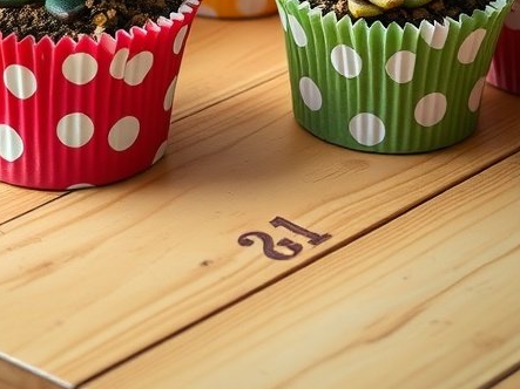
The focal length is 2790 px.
[request] How far off is the pink polka dot cupcake liner at <60, 93> from whoever took this picture (cm)? Roughly is fine. Reply in plain English.
[reply] It's 74 cm away.
[request] The green polka dot cupcake liner at <387, 61> is how far from the pink polka dot cupcake liner at <60, 93> (cm)? Roughly is fine. Reply in plain English.
[reply] roughly 9 cm
[request] What's the range from the camera to the green polka dot cupcake liner at <387, 61> (cm)? Roughly is fine. Reply in plain English.
[reply] Estimated at 75 cm.
